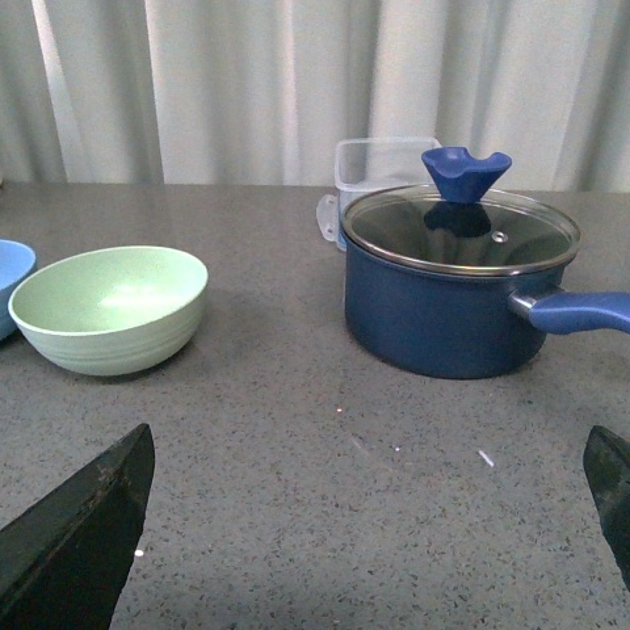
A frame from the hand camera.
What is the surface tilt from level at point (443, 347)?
87 degrees
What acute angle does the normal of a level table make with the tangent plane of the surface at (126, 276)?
17 degrees
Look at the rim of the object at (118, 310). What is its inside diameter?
0.126 metres
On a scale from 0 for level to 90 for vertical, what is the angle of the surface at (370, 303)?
87 degrees
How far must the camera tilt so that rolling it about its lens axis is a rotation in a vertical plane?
30 degrees
